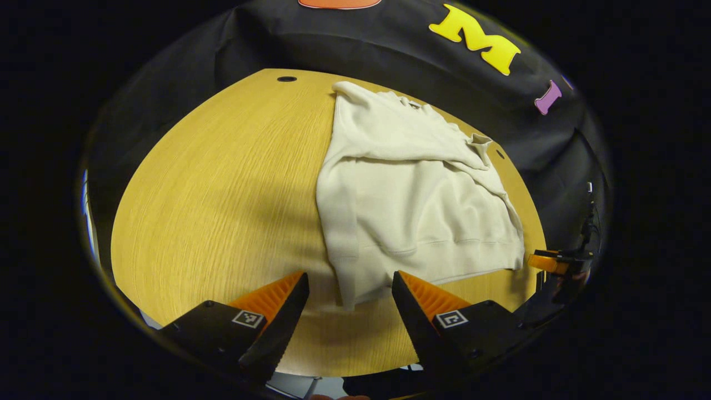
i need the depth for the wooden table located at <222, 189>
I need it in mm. 156 mm
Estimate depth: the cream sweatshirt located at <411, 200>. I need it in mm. 200 mm
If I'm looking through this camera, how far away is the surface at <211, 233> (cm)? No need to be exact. 13 cm
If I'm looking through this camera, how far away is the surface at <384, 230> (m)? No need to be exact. 0.17 m
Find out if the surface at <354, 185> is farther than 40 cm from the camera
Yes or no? no
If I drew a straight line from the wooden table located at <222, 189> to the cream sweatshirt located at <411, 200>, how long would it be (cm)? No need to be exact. 22 cm
